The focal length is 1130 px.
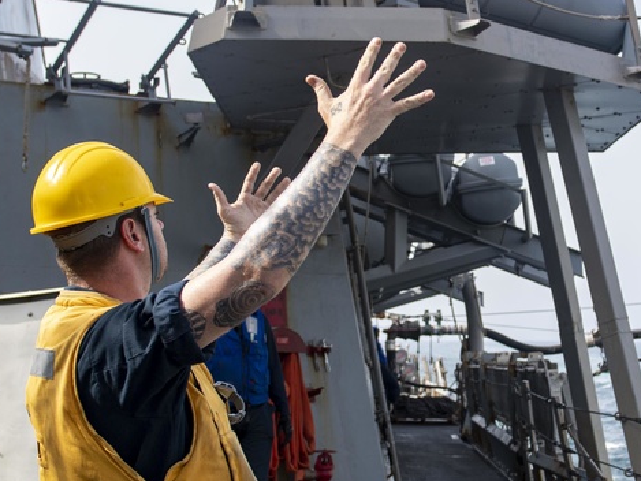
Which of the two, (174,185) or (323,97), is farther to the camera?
(174,185)

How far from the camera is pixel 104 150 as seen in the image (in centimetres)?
301

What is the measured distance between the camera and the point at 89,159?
2.96 m

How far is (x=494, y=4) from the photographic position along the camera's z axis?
917 cm

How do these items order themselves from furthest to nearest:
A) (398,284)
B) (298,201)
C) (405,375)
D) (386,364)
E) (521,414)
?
(405,375), (386,364), (398,284), (521,414), (298,201)

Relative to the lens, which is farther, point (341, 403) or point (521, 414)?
point (521, 414)

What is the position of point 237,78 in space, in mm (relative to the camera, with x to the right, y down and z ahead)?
(-611, -1194, 8314)

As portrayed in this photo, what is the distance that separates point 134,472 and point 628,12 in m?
7.25

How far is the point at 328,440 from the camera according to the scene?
9.07m

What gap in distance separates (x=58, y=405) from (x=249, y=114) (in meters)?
6.74

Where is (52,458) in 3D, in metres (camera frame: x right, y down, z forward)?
(-0.63, 0.51, 2.74)

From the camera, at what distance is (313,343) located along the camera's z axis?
364 inches

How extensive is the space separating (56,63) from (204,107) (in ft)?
4.26

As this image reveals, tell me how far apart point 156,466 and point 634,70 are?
6839 mm

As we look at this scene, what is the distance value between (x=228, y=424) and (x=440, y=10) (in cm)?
501

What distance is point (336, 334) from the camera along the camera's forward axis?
30.7 feet

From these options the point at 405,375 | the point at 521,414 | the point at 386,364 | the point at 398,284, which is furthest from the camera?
the point at 405,375

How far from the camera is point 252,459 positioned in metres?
7.25

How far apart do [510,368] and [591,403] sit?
3946mm

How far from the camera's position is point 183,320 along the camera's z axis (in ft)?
7.86

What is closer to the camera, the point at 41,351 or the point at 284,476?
the point at 41,351

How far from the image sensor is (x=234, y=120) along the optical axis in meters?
9.48

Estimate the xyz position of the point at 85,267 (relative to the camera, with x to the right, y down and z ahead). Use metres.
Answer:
(-0.60, 0.07, 2.97)
